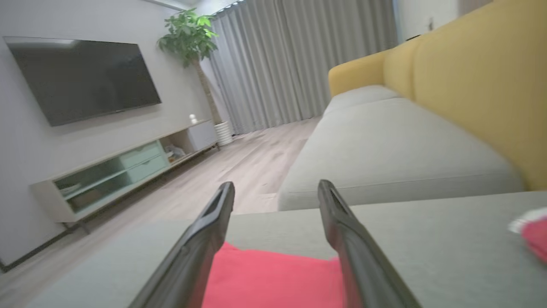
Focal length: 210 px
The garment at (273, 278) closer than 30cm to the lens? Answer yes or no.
yes

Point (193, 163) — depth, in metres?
2.866m

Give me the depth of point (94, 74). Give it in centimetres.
192.8cm

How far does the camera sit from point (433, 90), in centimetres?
91.7cm

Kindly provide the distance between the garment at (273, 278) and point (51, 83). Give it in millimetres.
2435mm

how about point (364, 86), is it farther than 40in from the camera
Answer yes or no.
yes

